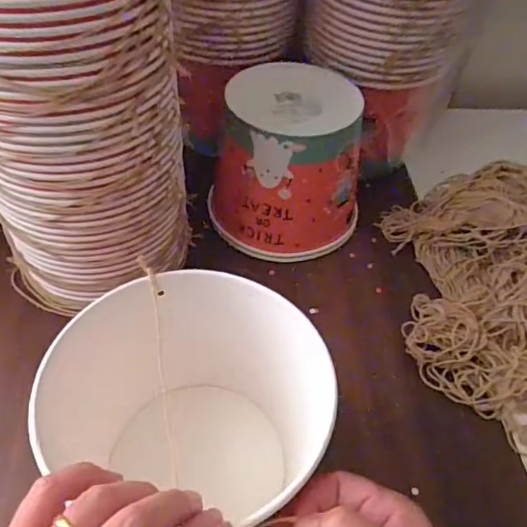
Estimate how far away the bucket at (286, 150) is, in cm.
52.7
